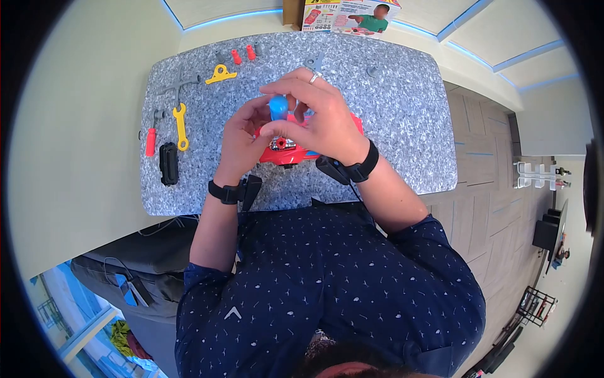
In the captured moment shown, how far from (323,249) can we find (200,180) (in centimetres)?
34.5

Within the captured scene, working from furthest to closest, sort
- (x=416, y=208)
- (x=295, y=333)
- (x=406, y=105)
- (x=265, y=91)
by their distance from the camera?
(x=406, y=105) → (x=416, y=208) → (x=265, y=91) → (x=295, y=333)

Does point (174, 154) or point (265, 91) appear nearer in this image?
point (265, 91)

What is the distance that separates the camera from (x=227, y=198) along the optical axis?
32.3cm

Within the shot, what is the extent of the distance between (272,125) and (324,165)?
4.44 inches

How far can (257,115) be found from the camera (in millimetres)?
318

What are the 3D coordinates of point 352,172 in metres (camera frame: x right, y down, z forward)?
(0.071, -0.022, 0.277)

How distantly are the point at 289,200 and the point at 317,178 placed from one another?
85 millimetres

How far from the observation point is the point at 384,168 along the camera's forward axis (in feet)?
0.929

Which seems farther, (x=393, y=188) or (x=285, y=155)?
(x=285, y=155)

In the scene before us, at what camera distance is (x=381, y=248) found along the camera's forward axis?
0.264 metres

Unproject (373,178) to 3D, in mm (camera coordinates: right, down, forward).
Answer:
(106, -14, 283)

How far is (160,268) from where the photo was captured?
0.492m

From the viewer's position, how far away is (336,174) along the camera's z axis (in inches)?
12.55

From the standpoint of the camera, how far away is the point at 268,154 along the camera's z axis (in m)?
0.391

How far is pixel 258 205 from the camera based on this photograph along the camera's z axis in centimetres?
45.1

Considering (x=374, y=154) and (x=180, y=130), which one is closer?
(x=374, y=154)

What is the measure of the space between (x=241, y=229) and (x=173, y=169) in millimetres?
256

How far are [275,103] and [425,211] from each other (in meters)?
0.335

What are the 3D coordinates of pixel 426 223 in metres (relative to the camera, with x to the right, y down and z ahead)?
(0.241, 0.072, 0.321)

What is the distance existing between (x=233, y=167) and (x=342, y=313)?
0.270 metres

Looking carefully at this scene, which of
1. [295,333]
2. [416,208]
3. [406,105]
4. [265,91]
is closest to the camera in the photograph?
[295,333]

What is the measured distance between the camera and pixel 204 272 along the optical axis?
1.030 feet
